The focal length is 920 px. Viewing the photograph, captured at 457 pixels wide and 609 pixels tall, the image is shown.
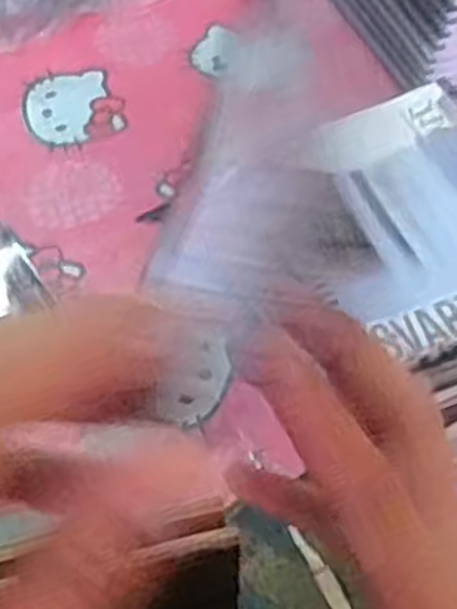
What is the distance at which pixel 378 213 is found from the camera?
53.7 cm

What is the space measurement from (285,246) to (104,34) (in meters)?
0.335

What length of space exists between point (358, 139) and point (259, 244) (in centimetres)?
10.8

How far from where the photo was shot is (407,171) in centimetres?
55.6

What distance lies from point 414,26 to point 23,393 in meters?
0.582

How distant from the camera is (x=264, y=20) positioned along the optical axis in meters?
0.770

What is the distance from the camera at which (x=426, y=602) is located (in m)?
0.217

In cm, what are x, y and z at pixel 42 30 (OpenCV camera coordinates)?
(-15.1, -22.2, 75.7)

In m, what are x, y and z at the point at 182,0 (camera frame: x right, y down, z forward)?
(-0.040, -0.258, 0.796)

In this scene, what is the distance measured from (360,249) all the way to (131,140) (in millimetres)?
239

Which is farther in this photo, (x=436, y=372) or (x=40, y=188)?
(x=40, y=188)

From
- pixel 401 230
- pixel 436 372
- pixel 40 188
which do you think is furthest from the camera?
pixel 40 188

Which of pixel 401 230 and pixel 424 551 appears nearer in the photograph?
pixel 424 551

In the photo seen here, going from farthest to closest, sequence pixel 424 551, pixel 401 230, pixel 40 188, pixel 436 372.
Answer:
1. pixel 40 188
2. pixel 401 230
3. pixel 436 372
4. pixel 424 551

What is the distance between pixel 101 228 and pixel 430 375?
268 mm

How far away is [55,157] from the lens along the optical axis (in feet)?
2.228

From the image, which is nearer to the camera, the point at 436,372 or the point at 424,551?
the point at 424,551

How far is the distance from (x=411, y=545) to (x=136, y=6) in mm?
666

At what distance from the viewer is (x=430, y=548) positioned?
0.223 metres

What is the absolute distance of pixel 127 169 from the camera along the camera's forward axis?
672mm

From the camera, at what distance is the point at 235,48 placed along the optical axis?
74.9 cm

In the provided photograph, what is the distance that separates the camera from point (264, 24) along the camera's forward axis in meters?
0.768

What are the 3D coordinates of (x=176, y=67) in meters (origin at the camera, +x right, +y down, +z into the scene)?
(-0.041, -0.187, 0.737)
